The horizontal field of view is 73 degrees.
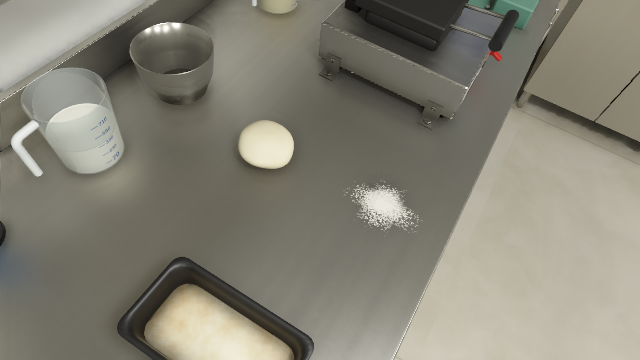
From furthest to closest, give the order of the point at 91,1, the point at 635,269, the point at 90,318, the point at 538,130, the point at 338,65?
1. the point at 538,130
2. the point at 635,269
3. the point at 338,65
4. the point at 91,1
5. the point at 90,318

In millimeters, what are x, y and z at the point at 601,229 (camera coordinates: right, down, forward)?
(1193, 210, 1847)

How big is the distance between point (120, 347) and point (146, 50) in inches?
20.10

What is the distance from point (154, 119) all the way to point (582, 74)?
1.85m

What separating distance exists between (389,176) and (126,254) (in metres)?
0.43

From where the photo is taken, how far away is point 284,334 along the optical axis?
0.53m

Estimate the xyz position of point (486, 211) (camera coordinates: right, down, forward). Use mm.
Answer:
(702, 133, 1837)

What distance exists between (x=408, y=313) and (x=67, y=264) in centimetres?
48.3

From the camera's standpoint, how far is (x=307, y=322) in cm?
59.7

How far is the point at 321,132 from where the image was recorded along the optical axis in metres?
0.80

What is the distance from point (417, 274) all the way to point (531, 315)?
46.56 inches

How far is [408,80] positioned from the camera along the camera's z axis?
812 millimetres

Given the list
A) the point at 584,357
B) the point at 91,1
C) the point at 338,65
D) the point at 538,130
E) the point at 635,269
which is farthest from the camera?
the point at 538,130

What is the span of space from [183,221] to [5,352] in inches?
10.47

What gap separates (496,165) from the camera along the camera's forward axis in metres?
1.99

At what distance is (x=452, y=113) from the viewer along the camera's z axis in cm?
81.2

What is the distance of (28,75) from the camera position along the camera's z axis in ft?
2.27

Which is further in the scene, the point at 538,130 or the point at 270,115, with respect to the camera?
the point at 538,130

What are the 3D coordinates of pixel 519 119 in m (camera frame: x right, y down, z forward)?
(0.997, -0.302, 2.179)

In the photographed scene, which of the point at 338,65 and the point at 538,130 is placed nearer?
the point at 338,65

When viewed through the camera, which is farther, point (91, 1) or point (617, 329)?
point (617, 329)

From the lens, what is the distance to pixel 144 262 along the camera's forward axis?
2.038ft

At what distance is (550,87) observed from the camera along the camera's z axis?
200.7 centimetres
